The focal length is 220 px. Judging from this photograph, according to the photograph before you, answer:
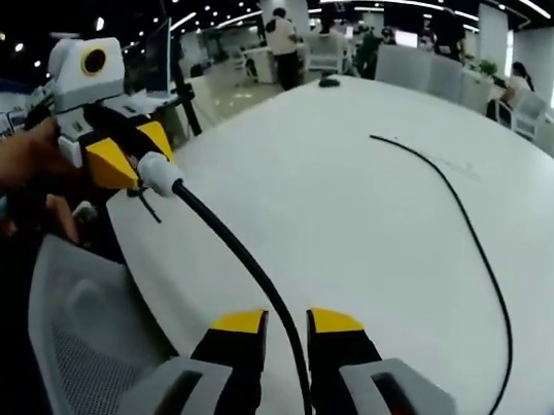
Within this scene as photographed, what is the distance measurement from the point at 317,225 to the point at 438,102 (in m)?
0.863

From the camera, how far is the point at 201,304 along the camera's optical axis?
25.0 centimetres

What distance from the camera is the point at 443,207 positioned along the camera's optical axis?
0.973 feet

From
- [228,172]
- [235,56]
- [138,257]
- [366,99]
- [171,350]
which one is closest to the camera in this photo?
[171,350]

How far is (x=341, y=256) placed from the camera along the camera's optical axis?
27.3cm

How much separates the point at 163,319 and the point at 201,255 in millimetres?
113

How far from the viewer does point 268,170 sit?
1.415 feet

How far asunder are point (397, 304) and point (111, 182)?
0.989 feet

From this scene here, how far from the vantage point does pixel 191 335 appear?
0.220 m

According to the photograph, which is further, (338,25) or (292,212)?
(338,25)

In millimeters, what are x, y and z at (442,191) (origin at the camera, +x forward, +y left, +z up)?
(323, -310, 30)

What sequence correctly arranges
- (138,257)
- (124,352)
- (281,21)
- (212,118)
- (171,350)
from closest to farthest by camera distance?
(124,352) < (171,350) < (138,257) < (212,118) < (281,21)

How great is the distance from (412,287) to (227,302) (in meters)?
0.233

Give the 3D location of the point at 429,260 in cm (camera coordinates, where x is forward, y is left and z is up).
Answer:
(24.0, -21.0, -7.3)

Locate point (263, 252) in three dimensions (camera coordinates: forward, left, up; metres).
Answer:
(0.296, 0.019, -0.063)

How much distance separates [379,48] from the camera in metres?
0.823

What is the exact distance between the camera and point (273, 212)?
1.139ft

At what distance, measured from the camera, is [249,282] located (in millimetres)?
265

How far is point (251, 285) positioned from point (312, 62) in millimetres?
3171

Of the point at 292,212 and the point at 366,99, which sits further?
the point at 366,99

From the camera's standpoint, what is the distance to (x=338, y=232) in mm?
302

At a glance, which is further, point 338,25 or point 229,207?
point 338,25

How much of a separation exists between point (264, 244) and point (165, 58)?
0.562m
